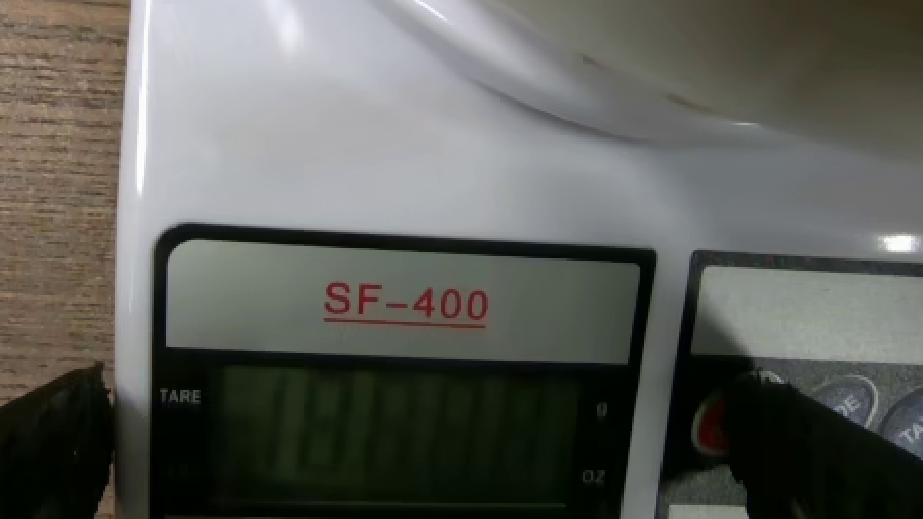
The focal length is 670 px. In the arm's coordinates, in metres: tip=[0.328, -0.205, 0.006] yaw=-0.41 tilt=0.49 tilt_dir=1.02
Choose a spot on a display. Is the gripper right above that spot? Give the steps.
Display: at (396, 425)
Where the gripper would land: (429, 414)
Error right in the picture ~ -0.004 m
Error up in the picture ~ -0.001 m
Picture right, in the arm's axes = (cos(yaw), sin(yaw)) = (cos(-0.41), sin(-0.41)) = (0.917, -0.399)
Picture up, in the arm's axes = (-sin(yaw), cos(yaw)) = (0.399, 0.917)
Move = error right * picture right + error up * picture up = -0.004 * (0.917, -0.399) + (-0.001) * (0.399, 0.917) = (-0.004, 0.001) m
Target = tip + move = (0.328, -0.205) + (-0.004, 0.001) = (0.324, -0.204) m
Distance to move = sqrt((-0.004)**2 + 0.001**2) = 0.004 m
Lined up (within 0.02 m)? 0.004 < 0.02, so yes
